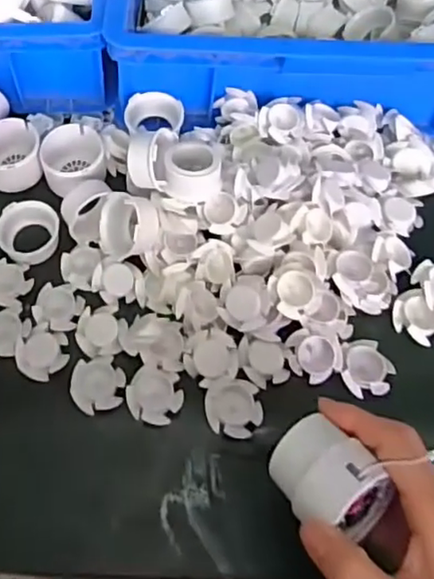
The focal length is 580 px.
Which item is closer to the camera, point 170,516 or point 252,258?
point 170,516

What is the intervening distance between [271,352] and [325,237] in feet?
0.330

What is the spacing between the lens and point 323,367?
1.576 ft

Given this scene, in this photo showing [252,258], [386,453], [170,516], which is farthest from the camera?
[252,258]

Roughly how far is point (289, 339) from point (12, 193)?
11.06 inches

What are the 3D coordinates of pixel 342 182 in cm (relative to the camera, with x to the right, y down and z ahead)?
(10.6, -9.6, 51.3)

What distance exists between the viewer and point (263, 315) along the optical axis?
0.470m

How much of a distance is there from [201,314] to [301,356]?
0.081 m

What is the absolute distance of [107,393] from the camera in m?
0.460

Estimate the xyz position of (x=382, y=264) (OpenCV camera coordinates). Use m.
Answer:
(0.130, -0.026, 0.500)

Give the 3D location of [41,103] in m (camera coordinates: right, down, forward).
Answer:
(-0.180, -0.187, 0.548)

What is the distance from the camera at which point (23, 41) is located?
47.3 cm

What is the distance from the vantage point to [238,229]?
499 mm

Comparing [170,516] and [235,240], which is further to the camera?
[235,240]

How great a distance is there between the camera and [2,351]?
466 mm

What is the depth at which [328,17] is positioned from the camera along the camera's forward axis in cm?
58.2

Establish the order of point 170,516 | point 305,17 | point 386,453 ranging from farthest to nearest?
1. point 305,17
2. point 170,516
3. point 386,453

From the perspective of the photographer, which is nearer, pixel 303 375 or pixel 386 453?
pixel 386 453

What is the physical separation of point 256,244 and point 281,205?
0.132 feet

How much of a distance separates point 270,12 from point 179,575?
0.504 metres

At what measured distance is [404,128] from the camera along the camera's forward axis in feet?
1.761

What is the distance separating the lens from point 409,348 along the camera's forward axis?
0.501m

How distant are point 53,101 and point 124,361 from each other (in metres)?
0.270
